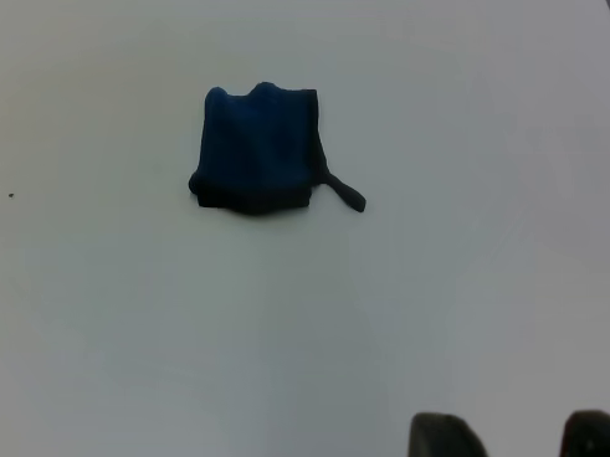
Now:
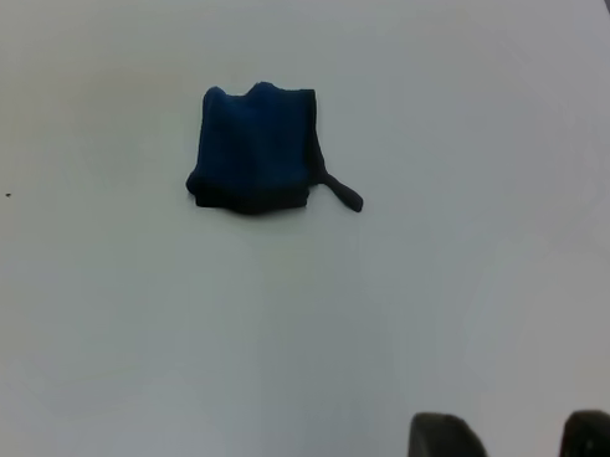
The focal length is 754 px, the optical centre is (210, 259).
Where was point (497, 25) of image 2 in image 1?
[498, 26]
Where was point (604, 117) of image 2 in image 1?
[604, 118]
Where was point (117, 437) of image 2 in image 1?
[120, 437]
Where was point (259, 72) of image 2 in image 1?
[260, 72]
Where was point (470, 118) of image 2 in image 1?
[471, 119]
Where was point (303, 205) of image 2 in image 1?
[306, 205]
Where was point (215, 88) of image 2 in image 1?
[217, 89]
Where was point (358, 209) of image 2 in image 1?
[361, 209]
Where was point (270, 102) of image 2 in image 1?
[272, 102]
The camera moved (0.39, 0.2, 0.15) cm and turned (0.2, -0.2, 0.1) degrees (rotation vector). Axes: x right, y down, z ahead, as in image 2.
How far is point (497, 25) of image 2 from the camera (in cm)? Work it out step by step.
Same point in image 1: (498, 26)
Lens distortion: small
With the camera's turn undone = (498, 26) rotated by (-0.2, 0.2, -0.1) degrees = (500, 28)
Parallax in x = 500 - 497 = 3 px, too small to triangulate
Depth: about 68.4 cm
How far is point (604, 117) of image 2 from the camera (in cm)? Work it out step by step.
Same point in image 1: (604, 118)
Lens distortion: small
With the camera's turn undone = (604, 118) rotated by (-0.2, 0.2, -0.1) degrees = (607, 120)
Parallax in x = 607 - 604 = 3 px, too small to triangulate
Depth: about 62.4 cm
